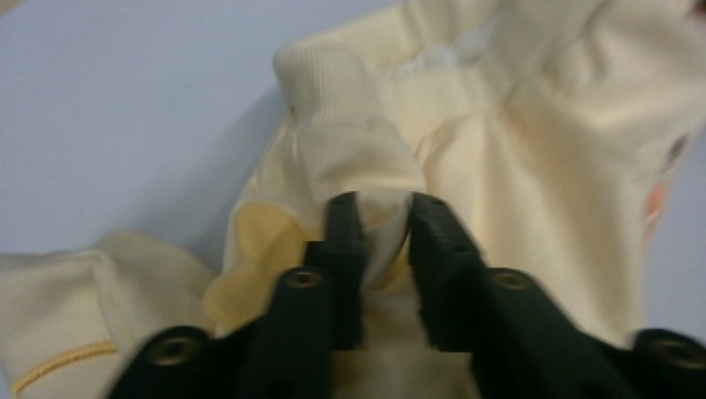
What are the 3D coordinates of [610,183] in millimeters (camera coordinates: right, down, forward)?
(118, -7, 165)

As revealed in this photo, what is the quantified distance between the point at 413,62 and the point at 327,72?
6.2cm

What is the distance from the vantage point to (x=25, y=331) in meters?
0.102

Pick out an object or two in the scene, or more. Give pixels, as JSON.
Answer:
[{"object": "yellow cloth", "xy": [515, 167]}]

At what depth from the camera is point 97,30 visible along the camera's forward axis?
0.710 feet

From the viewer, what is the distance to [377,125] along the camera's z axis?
131 mm

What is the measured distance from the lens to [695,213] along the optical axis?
17.7 cm

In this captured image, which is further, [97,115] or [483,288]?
[97,115]

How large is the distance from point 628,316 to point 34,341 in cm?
21.9

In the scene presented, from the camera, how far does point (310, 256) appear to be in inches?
3.22

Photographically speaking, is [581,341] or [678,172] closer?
[581,341]

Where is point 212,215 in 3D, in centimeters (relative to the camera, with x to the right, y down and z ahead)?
(-7.0, 0.8, 18.1)

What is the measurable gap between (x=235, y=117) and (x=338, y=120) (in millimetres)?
88

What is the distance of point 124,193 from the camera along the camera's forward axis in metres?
0.185

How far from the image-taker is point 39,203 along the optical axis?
18.4 centimetres

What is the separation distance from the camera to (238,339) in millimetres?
63

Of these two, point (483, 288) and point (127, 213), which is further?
point (127, 213)

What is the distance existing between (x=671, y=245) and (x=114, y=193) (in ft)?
0.912
